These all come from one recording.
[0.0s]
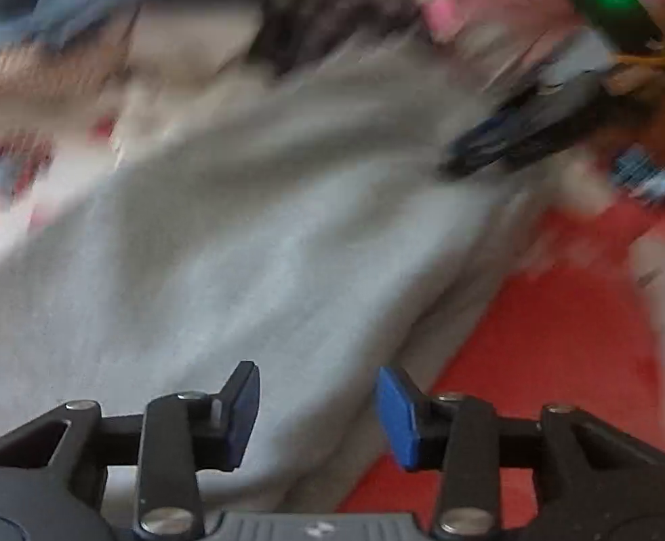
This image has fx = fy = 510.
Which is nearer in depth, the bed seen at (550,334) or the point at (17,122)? the bed seen at (550,334)
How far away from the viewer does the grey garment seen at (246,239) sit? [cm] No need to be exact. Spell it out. twenty-seven centimetres
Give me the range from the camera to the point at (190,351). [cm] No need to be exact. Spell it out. twenty-one centimetres
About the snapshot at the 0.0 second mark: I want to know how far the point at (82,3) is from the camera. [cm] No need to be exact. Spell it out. thirty-nine centimetres
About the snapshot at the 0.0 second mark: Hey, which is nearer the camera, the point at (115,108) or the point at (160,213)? the point at (160,213)
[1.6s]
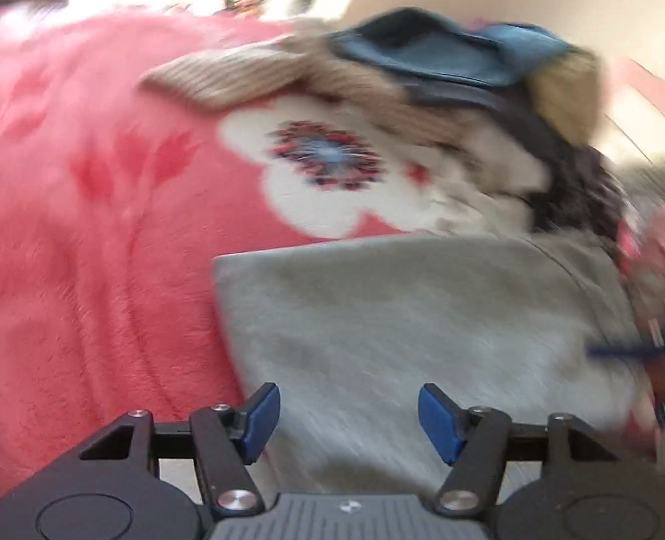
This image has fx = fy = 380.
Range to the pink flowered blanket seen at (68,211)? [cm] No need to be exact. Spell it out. twenty-one centimetres
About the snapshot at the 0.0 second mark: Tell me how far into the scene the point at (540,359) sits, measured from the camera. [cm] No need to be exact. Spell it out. twenty-seven centimetres
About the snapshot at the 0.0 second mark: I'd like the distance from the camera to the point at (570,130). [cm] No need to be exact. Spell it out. twenty-six centimetres
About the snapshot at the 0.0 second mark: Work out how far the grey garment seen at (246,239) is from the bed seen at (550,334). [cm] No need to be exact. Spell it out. eighteen centimetres
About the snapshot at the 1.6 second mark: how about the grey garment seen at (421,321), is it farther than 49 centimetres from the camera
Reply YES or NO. NO
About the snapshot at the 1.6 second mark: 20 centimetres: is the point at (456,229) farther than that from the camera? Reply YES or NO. YES
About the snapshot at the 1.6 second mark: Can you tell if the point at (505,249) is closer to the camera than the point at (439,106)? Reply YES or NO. YES
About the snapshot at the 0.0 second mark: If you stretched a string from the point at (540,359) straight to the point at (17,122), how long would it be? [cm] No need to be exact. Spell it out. forty-eight centimetres
